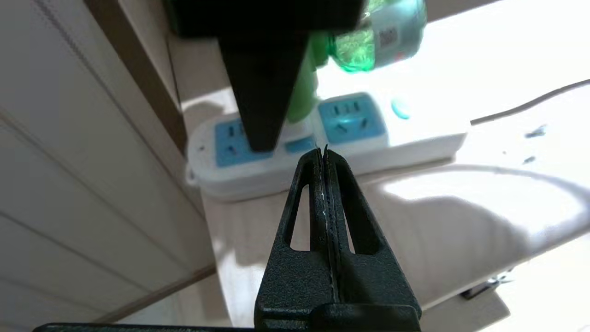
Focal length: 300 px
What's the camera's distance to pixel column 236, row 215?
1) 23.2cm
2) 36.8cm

1

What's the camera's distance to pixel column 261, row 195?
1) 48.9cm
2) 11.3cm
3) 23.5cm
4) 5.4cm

3

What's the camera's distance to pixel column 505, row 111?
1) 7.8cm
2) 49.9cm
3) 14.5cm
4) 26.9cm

4

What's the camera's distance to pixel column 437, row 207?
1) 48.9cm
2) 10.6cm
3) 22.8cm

3

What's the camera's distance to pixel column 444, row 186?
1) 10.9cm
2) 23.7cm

2

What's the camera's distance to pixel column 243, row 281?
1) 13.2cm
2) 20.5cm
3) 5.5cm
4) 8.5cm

2

